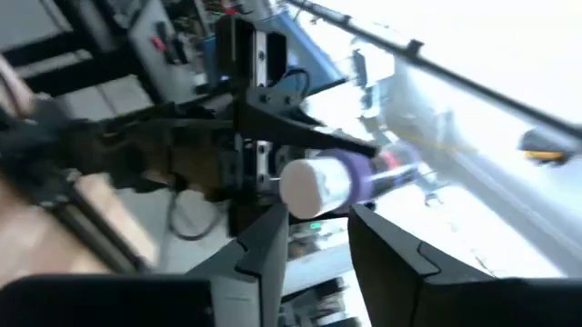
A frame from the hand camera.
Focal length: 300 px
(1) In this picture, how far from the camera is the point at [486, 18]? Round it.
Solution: 265 cm
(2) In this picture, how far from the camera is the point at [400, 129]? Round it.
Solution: 469 cm
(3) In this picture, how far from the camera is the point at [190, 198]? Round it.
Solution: 406 cm
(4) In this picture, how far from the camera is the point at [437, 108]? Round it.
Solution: 377 cm
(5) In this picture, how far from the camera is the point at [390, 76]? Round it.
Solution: 438 cm
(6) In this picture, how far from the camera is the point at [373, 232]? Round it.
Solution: 8 cm
